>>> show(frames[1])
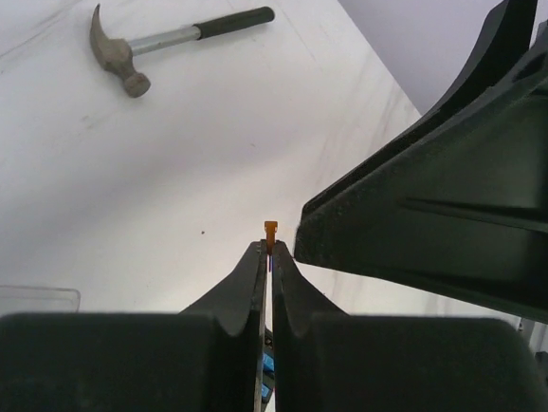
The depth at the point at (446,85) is 570 millimeters.
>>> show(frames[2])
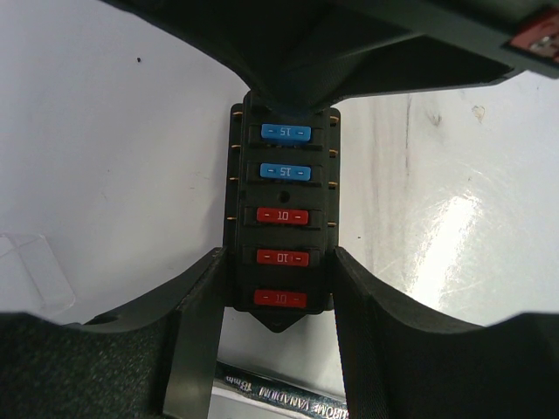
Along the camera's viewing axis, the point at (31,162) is 163 millimeters out.
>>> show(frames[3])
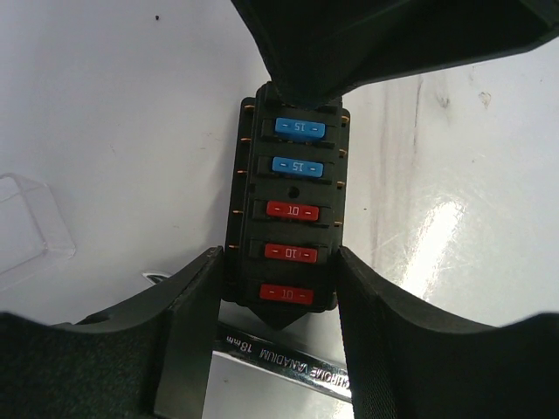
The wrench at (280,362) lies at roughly 150 millimeters from the camera.
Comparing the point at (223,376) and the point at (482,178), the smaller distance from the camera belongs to the point at (223,376).
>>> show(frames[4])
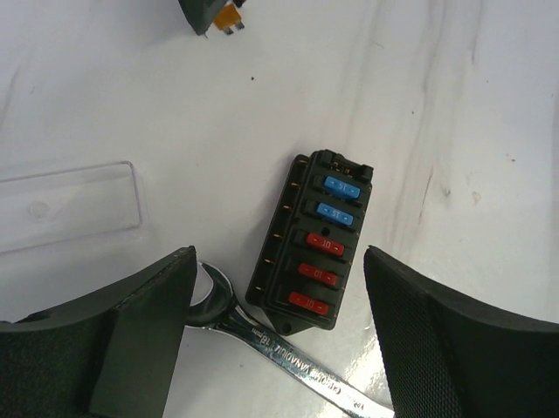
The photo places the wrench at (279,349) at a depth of 186 millimeters.
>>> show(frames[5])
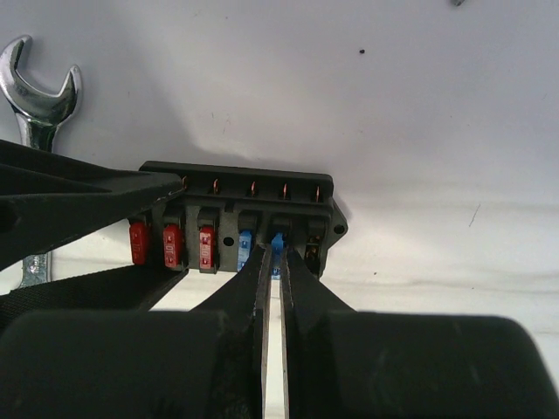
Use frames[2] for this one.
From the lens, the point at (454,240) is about 167 millimeters away.
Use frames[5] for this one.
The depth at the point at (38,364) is 30 millimeters.
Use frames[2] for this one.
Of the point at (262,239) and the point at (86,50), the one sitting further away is the point at (86,50).
